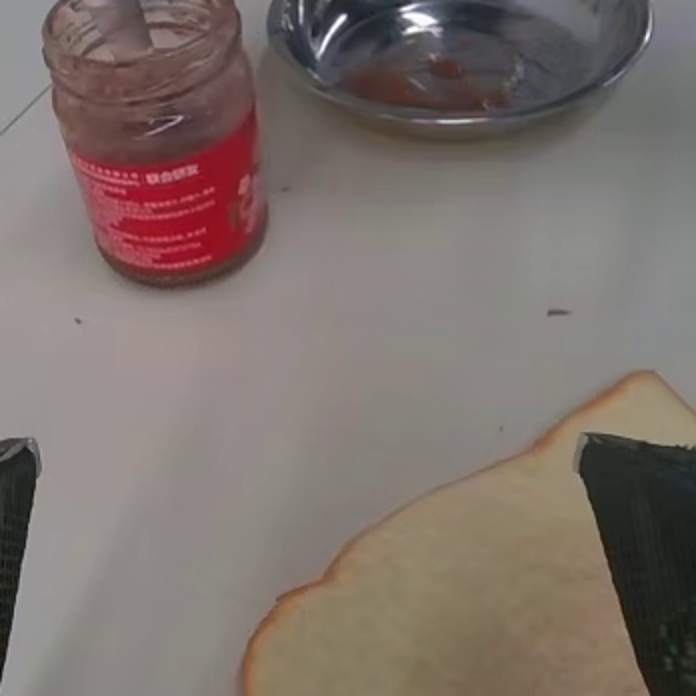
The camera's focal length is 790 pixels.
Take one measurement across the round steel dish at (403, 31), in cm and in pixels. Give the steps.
Physical size: about 14.1 cm
Opposite edges: (269, 31), (651, 31)
Size in the image = 651 - 269 = 382 px
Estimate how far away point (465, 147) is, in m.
0.29
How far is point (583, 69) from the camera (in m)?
0.30
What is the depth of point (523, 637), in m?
0.18
